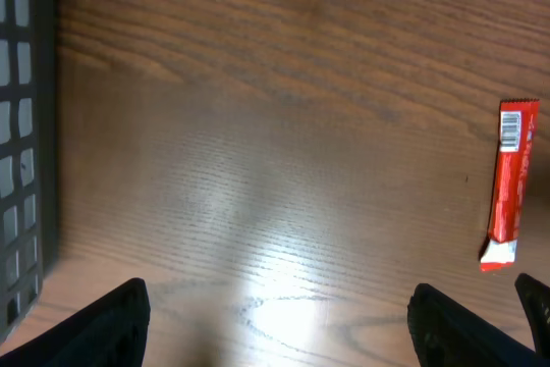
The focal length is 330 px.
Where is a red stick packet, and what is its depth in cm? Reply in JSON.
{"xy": [519, 110], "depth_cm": 27.0}
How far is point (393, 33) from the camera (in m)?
0.257
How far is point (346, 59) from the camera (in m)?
0.263
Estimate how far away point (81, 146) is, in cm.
28.7
